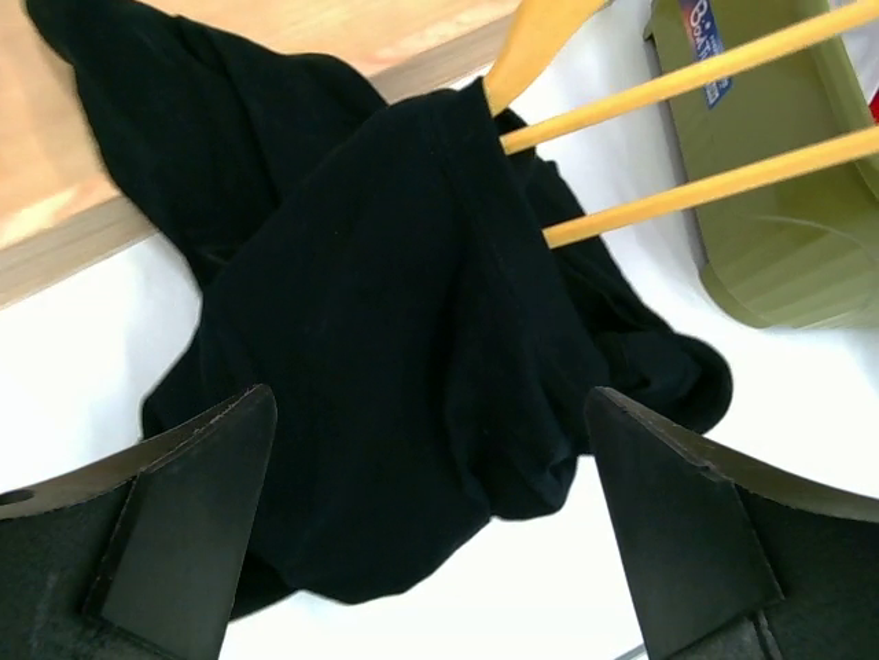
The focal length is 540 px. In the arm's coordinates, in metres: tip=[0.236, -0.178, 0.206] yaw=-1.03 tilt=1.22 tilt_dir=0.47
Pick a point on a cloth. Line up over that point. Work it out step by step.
Cloth: at (394, 446)
Spot straight below the gripper: (391, 452)
Gap right in the picture ≈ 0.002 m
Gap up in the picture ≈ 0.003 m
Picture right, in the arm's axes = (cos(yaw), sin(yaw)) = (cos(-1.03), sin(-1.03)) = (0.515, -0.857)
Picture up, in the arm's axes = (-sin(yaw), cos(yaw)) = (0.857, 0.515)
Move = gap right * picture right + gap up * picture up = 0.002 * (0.515, -0.857) + 0.003 * (0.857, 0.515) = (0.004, 0.000) m
Goal = tip + move = (0.236, -0.178) + (0.004, 0.000) = (0.240, -0.178) m
Distance to move = sqrt(0.004^2 + 0.000^2) = 0.004 m
Lined up already (within 0.02 m)? 0.004 < 0.02, so yes
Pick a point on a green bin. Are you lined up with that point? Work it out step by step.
Green bin: at (791, 246)
Spot straight below the gripper: (391, 452)
Gap right in the picture ≈ 0.247 m
Gap up in the picture ≈ 0.136 m
Picture right, in the arm's axes = (cos(yaw), sin(yaw)) = (cos(-1.03), sin(-1.03)) = (0.515, -0.857)
Picture up, in the arm's axes = (-sin(yaw), cos(yaw)) = (0.857, 0.515)
Move = gap right * picture right + gap up * picture up = 0.247 * (0.515, -0.857) + 0.136 * (0.857, 0.515) = (0.244, -0.142) m
Goal = tip + move = (0.236, -0.178) + (0.244, -0.142) = (0.480, -0.320) m
Distance to move = sqrt(0.244^2 + (-0.142)^2) = 0.282 m
Lined up (within 0.02 m)? 0.282 >= 0.02, so no
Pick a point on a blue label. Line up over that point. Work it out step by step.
Blue label: at (701, 24)
Spot straight below the gripper: (391, 452)
Gap right in the picture ≈ 0.222 m
Gap up in the picture ≈ 0.326 m
Picture right, in the arm's axes = (cos(yaw), sin(yaw)) = (cos(-1.03), sin(-1.03)) = (0.515, -0.857)
Picture up, in the arm's axes = (-sin(yaw), cos(yaw)) = (0.857, 0.515)
Move = gap right * picture right + gap up * picture up = 0.222 * (0.515, -0.857) + 0.326 * (0.857, 0.515) = (0.394, -0.022) m
Goal = tip + move = (0.236, -0.178) + (0.394, -0.022) = (0.630, -0.200) m
Distance to move = sqrt(0.394^2 + (-0.022)^2) = 0.395 m
Lined up already (within 0.02 m)? 0.395 >= 0.02, so no
